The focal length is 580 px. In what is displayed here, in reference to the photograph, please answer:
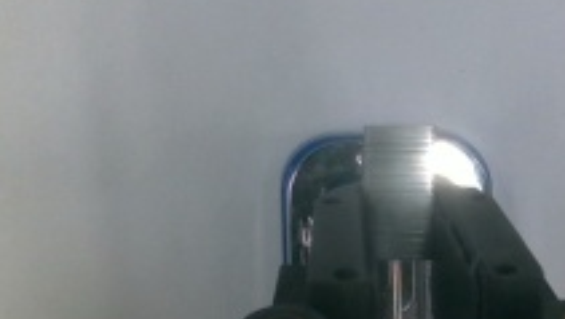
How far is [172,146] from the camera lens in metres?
0.17

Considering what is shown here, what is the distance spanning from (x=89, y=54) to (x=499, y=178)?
4.88 inches

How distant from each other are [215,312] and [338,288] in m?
0.10

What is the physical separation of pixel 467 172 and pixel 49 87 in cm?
12.3

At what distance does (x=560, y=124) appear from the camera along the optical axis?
159 mm

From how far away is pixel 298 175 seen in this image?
0.16 m

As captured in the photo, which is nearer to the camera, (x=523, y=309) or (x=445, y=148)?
(x=523, y=309)

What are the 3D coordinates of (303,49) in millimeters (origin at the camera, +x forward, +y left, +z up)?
(172, -7, 32)

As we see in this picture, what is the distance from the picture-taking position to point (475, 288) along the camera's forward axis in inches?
2.90

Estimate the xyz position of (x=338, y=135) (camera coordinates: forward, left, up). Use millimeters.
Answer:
(166, -16, 7)

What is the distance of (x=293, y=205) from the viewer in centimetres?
15.8

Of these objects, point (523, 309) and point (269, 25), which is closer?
point (523, 309)

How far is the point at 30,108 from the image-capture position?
180 millimetres

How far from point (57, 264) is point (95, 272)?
0.037 feet

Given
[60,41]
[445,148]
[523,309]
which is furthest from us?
[60,41]

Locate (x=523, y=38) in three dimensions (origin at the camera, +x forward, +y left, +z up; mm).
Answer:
(164, -70, 35)

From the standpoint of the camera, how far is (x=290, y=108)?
17.0 centimetres

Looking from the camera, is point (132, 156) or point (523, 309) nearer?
point (523, 309)

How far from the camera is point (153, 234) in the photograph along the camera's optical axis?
0.559ft

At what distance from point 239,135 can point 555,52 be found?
0.09 meters

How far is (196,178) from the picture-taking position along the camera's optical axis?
17.1 cm

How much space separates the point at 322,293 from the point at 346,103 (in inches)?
3.94

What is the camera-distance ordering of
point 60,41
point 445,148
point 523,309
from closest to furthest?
1. point 523,309
2. point 445,148
3. point 60,41
